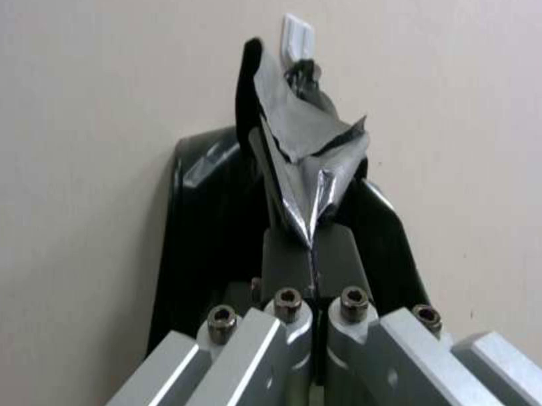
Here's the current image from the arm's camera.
camera depth of pixel (196, 123) (millimeters): 374
camera depth of pixel (63, 307) (millimeters): 316
camera depth of pixel (145, 114) (millimeters): 351
